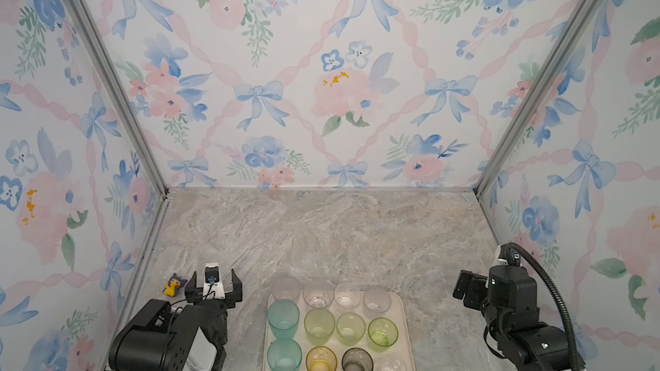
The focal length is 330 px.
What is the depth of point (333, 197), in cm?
123.7
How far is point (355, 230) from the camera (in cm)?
113.2
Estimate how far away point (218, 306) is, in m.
0.714
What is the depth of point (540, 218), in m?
0.978
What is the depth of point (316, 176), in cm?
124.8
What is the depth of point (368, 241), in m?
1.099
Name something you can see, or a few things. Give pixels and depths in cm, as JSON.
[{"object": "yellow amber cup", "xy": [322, 362], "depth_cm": 84.0}, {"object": "clear textured cup", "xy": [287, 288], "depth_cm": 88.5}, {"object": "clear smooth cup", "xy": [320, 294], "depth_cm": 89.5}, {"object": "clear cup", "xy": [400, 274], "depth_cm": 102.1}]
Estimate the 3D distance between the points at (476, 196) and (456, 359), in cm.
66.2
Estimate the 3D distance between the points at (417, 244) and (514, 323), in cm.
57.2
